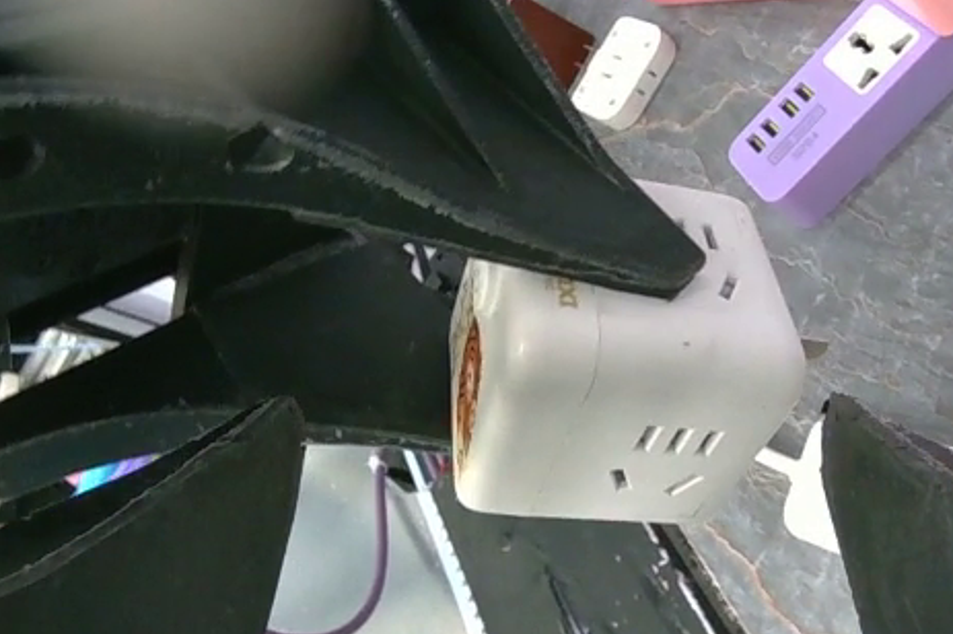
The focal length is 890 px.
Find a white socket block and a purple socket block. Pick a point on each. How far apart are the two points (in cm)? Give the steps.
White socket block: at (624, 73), depth ≈ 53.6 cm
Purple socket block: at (846, 130), depth ≈ 38.4 cm
Offset across the image ≈ 10.9 cm
Depth offset = 53.6 - 38.4 = 15.2 cm
Total distance = √(offset across the image² + depth offset²) = √(10.9² + 15.2²) = 18.7 cm
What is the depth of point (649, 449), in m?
0.17
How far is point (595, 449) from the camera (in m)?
0.17
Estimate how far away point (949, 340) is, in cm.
35.1
